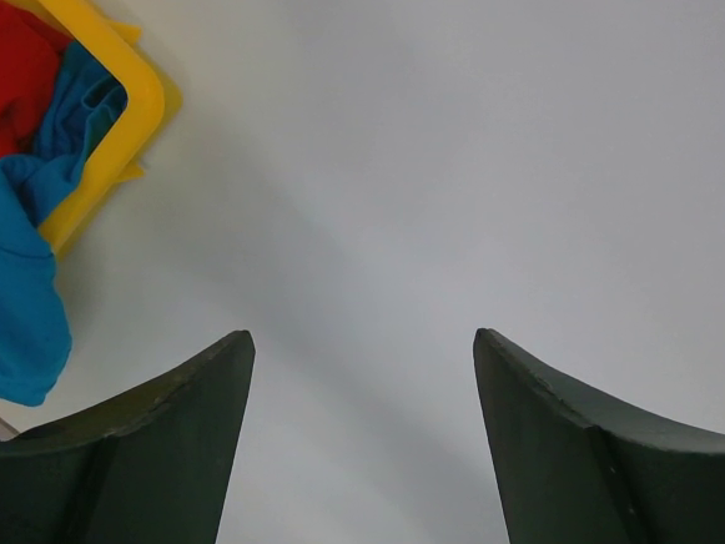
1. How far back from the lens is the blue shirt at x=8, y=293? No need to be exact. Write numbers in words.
Two hundred thirty-six millimetres.
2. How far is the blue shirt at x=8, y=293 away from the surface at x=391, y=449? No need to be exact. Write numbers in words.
Two hundred forty-four millimetres.
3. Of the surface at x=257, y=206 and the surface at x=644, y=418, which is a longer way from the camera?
The surface at x=257, y=206.
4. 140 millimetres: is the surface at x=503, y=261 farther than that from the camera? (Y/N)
Y.
